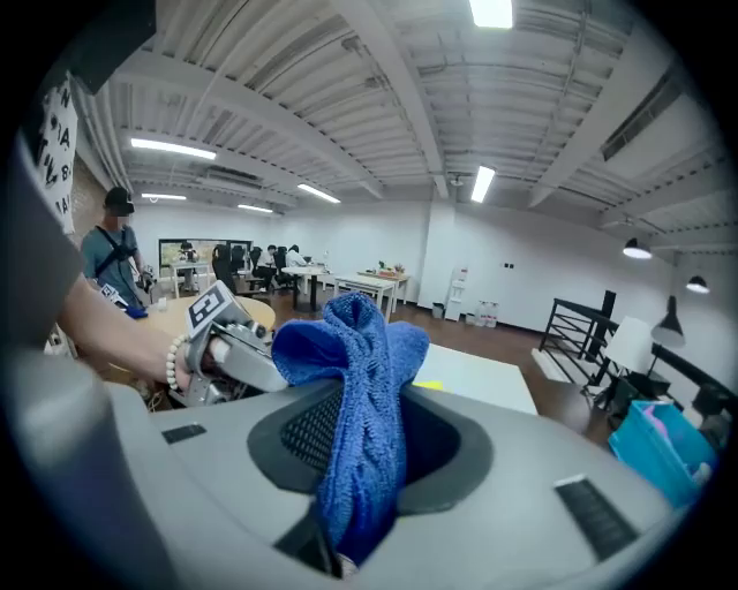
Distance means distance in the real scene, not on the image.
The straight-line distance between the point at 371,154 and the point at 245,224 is 4.8m.
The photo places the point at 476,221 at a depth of 3.3m.
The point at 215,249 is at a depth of 1.5m.
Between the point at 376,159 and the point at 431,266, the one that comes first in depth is the point at 376,159.
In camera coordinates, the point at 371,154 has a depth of 2.6m.
